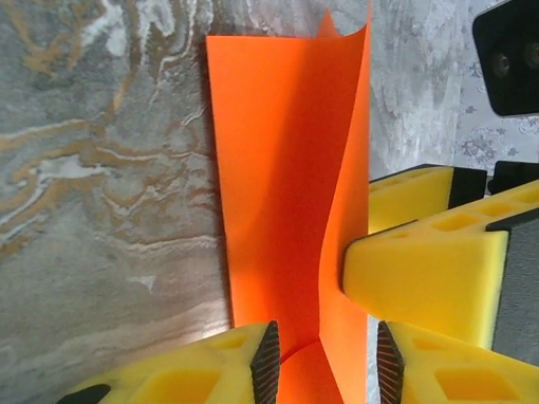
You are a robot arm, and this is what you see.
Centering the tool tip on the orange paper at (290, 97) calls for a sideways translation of 1 centimeter left.
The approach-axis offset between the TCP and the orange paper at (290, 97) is 4 centimeters.
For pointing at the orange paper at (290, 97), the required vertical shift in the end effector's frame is up.
